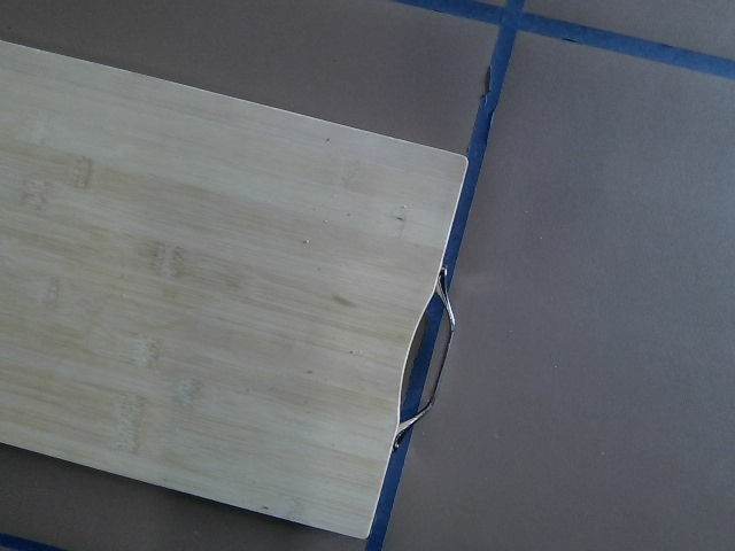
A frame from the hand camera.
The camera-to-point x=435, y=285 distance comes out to 32.0 cm.
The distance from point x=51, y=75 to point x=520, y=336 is 32.7 cm.
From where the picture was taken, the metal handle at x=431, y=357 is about 33.1 cm away.
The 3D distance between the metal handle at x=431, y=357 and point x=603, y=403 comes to 11.1 cm.
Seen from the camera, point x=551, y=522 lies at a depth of 33.8 cm.
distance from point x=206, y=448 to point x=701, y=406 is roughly 30.9 cm
